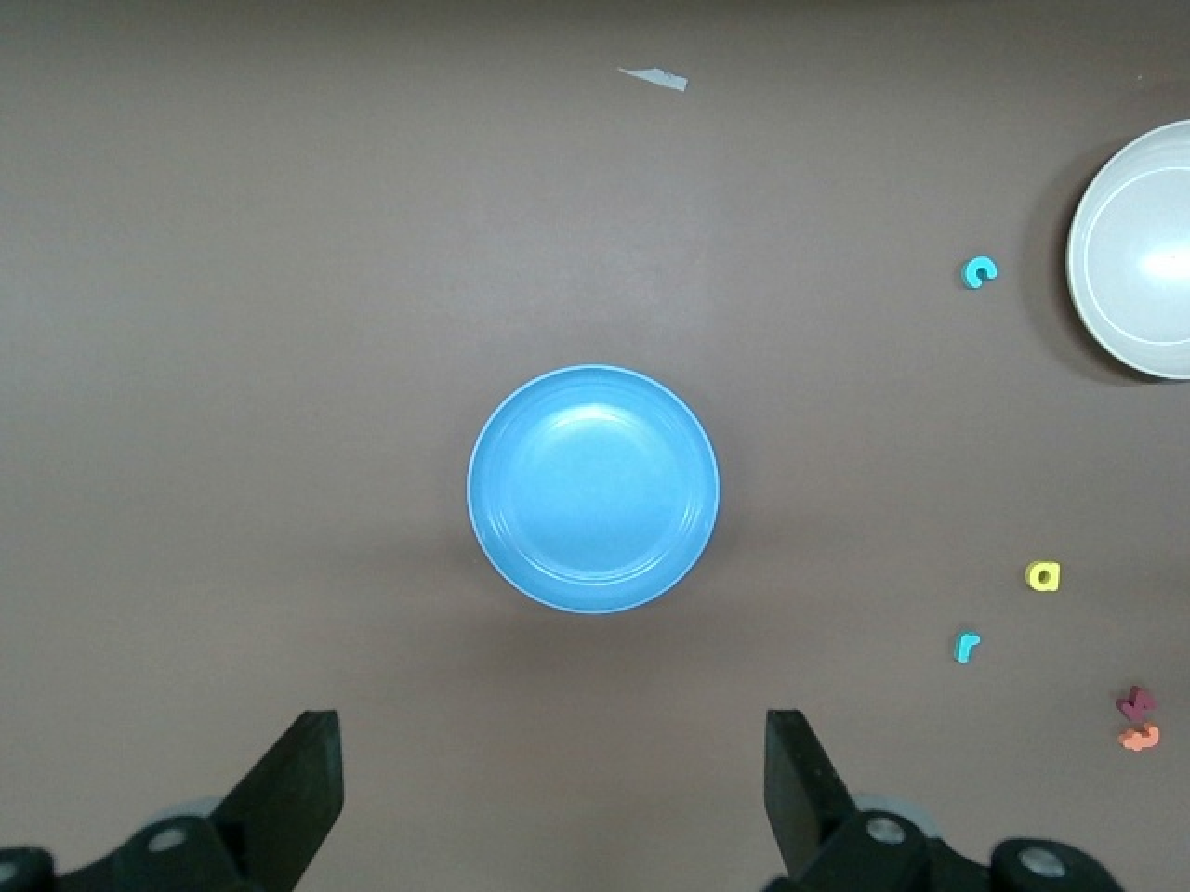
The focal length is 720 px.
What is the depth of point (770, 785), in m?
0.144
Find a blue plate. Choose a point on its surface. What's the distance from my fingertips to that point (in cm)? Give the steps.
Where the fingertips would meet: pixel (555, 726), depth ~ 16.4 cm
Blue plate: pixel (592, 478), depth ~ 58.5 cm
Forward = object depth - fingertip depth = 58.5 - 16.4 = 42.1 cm
Right of the fingertips ~ 0.3 cm
Down from the fingertips ~ -4.2 cm
Total distance = sqrt(forward**2 + right**2 + down**2) = sqrt(42.1**2 + 0.3**2 + (-4.2)**2) = 42.3 cm
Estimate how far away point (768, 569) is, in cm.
59.9
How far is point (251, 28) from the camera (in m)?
0.552
